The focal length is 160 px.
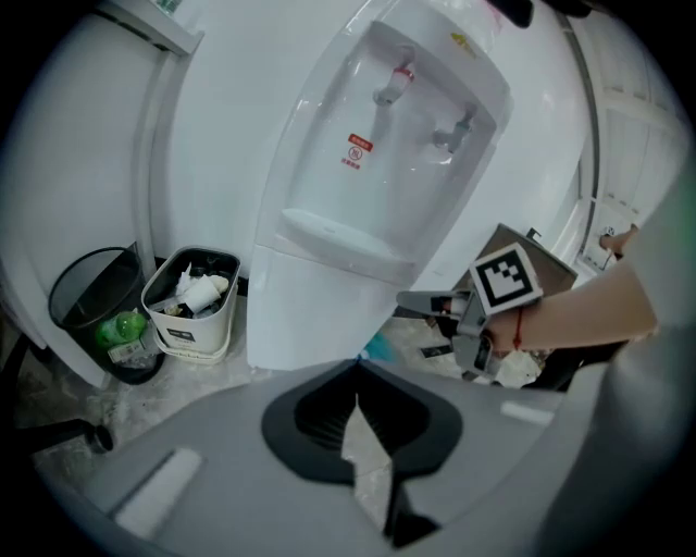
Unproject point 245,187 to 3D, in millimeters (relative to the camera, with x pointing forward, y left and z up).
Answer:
(335, 256, 224)

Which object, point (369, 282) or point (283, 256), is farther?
point (369, 282)

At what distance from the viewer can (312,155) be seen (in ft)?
0.565

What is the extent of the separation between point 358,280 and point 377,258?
0.056 meters

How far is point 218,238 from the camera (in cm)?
38.3

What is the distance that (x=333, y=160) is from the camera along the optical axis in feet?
0.604

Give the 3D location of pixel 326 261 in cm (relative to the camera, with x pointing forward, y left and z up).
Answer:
(24.1, 3.3, 2.5)

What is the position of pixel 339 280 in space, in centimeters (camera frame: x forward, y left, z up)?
(27.3, 1.6, -0.3)

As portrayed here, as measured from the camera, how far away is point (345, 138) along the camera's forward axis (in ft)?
0.561

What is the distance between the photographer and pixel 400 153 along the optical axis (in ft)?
0.639

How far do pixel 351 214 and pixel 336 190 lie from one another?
42mm

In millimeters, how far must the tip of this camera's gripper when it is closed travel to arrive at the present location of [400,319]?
813

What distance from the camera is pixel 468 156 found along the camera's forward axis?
192mm

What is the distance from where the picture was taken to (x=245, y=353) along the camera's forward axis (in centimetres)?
41.7

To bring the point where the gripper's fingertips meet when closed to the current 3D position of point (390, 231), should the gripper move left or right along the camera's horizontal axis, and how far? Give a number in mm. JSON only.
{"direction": "right", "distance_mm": 62}

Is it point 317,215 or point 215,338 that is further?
point 215,338

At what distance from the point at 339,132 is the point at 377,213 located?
0.126m

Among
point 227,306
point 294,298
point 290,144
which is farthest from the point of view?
point 227,306

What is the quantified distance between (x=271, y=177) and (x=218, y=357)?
16.05 inches

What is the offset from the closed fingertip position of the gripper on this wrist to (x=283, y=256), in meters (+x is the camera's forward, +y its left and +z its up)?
(0.113, 0.102, 0.085)

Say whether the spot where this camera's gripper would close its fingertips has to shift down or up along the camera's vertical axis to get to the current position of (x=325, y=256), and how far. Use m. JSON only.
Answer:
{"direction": "up", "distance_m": 0.085}

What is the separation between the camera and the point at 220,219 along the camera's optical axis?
0.358 metres

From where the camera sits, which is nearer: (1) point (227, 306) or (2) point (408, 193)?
(2) point (408, 193)

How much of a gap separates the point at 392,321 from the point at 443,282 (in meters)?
0.342

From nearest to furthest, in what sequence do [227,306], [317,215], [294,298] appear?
[317,215]
[294,298]
[227,306]

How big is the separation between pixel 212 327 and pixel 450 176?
0.524 metres

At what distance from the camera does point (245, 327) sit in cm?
47.2
